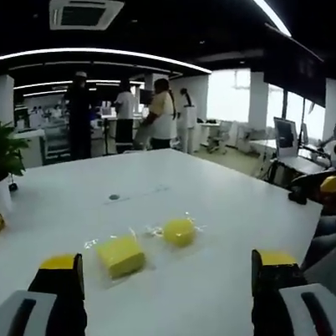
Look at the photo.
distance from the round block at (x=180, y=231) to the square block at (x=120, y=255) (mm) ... 162
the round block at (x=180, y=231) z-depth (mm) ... 414
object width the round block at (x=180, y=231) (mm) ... 83
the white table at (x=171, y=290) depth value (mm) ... 285
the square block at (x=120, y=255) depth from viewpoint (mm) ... 317
